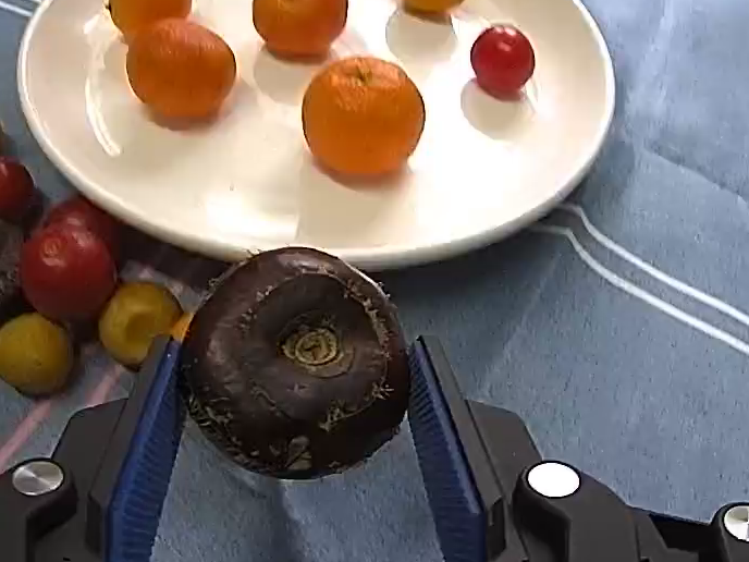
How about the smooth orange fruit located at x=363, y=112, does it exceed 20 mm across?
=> yes
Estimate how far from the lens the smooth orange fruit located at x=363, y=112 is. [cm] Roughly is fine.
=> 23 cm
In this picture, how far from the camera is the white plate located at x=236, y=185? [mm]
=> 254 mm
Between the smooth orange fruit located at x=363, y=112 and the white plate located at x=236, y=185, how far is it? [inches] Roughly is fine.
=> 2 in
